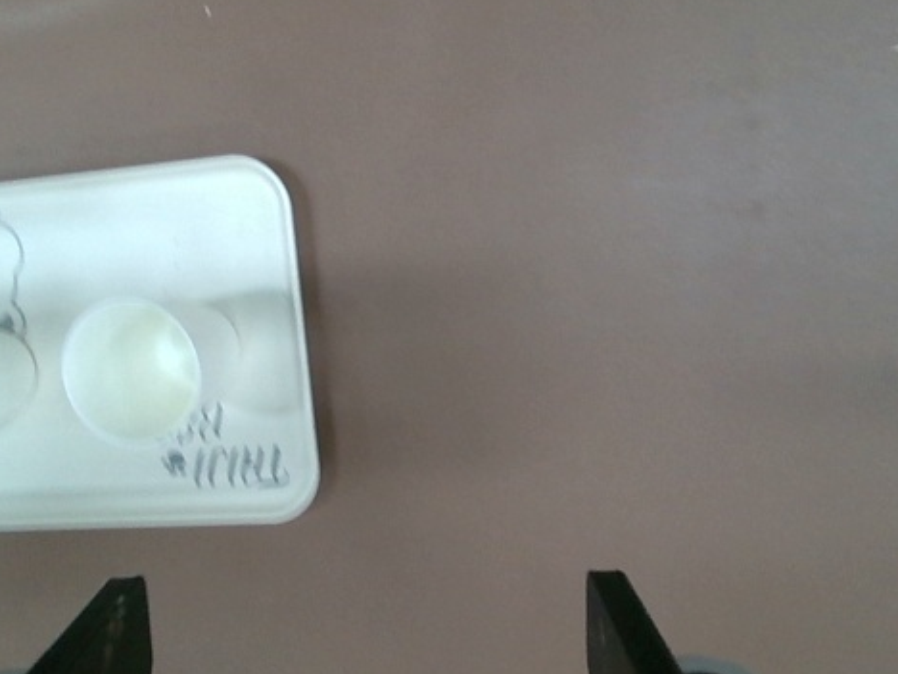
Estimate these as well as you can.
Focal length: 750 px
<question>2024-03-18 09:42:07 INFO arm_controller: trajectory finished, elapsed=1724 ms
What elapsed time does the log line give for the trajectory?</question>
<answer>The log line gives an elapsed time of 1724 ms.</answer>
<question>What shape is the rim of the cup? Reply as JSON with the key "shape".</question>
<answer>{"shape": "round"}</answer>
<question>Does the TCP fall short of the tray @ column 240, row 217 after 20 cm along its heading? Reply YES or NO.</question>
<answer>YES</answer>
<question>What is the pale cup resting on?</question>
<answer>On a white tray</answer>
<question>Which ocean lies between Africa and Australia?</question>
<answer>The Indian Ocean lies between Africa and Australia.</answer>
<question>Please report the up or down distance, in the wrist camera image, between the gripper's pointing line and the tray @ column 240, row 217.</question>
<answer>Moving 8.5 cm up aligns it.</answer>
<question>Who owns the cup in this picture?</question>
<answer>Can't tell from the photo</answer>
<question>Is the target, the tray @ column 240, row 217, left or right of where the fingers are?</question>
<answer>Left, I think.</answer>
